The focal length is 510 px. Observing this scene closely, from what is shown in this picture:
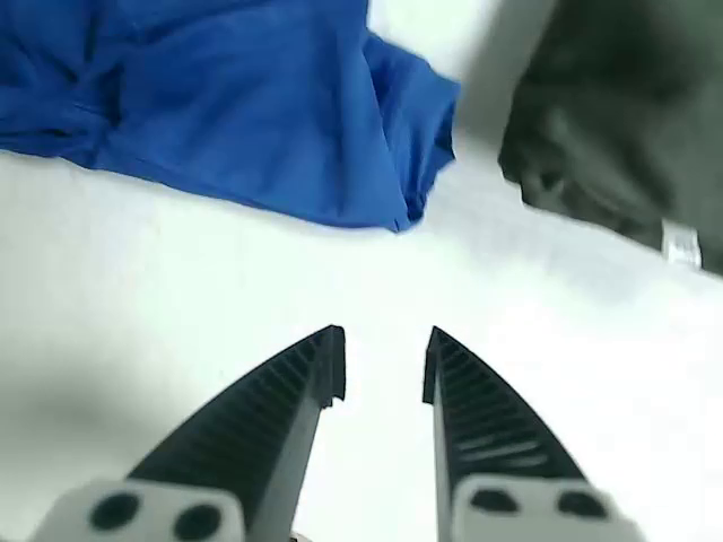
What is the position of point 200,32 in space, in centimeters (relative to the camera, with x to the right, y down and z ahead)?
(-8.0, -11.1, 23.7)

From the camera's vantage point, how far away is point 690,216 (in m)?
0.189

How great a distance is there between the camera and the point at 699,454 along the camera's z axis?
288 mm

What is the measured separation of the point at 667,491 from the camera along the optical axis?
289 millimetres

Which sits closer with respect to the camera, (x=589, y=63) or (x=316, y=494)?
(x=589, y=63)

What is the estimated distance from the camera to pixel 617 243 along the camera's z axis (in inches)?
10.61

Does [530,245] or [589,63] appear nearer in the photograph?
[589,63]

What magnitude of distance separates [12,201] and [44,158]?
2.5 cm

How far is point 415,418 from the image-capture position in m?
0.272

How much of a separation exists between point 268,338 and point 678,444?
235 mm

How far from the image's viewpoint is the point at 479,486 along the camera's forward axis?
7.5 cm

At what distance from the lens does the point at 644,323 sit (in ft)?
0.906

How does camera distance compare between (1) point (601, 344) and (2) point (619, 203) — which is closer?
(2) point (619, 203)

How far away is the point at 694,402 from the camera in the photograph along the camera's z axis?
11.18 inches

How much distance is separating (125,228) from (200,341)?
0.065 meters

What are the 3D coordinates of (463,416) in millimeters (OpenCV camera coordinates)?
(17, 28, 97)

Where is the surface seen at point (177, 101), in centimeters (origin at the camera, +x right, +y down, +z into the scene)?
(-9.2, -8.0, 24.1)

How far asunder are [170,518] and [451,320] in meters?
0.209

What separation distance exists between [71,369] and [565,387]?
10.03 inches

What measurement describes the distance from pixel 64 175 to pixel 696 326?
332 mm

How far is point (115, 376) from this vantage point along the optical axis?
255 mm
